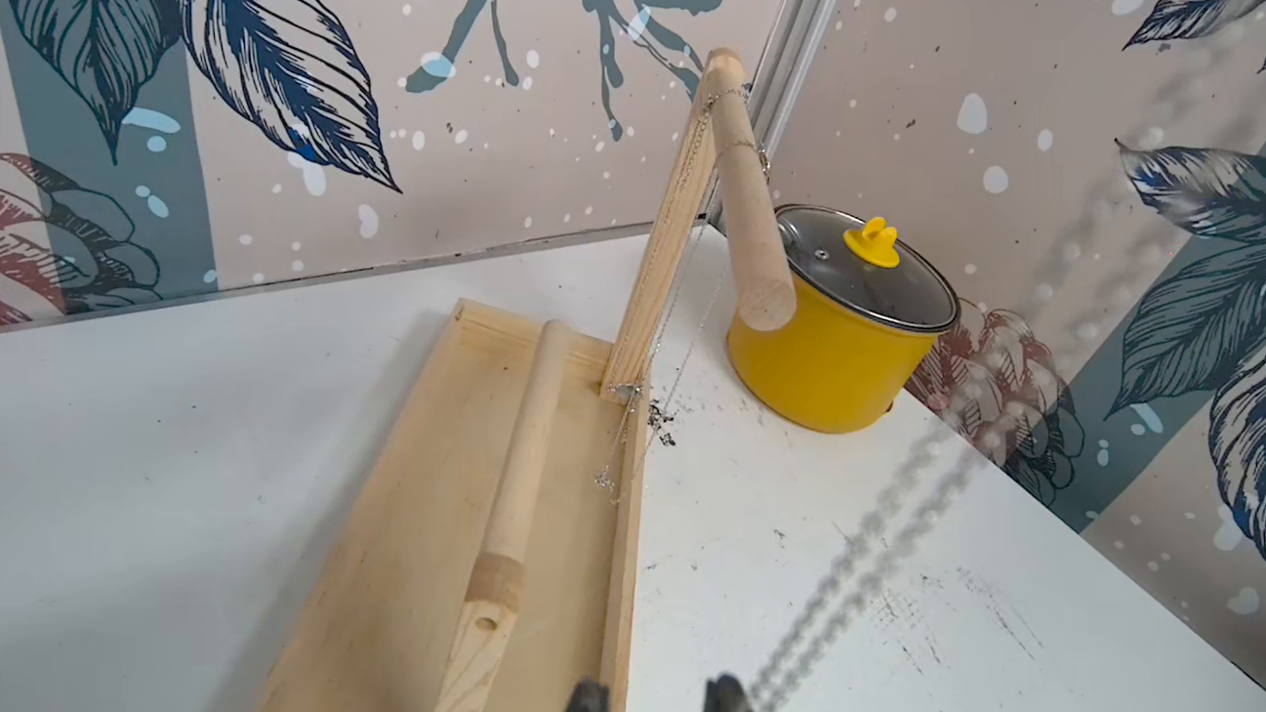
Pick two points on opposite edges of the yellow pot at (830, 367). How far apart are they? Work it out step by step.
Real span ≈ 16.8 cm
Opposite edges: (763, 402), (893, 229)
Span in pixels = √((893 - 763)² + (402 - 229)²) = 216 px
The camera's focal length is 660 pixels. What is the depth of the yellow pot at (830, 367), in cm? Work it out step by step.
Distance = focal length · real span / span in pixels = 660 · 16.8 / 216 = 51.3 cm
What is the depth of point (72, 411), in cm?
36.5
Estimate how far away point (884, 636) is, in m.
0.424
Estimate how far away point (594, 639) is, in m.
0.359
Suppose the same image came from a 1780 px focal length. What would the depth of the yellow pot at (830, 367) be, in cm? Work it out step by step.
Distance = focal length · real span / span in pixels = 1780 · 16.8 / 216 = 138.4 cm
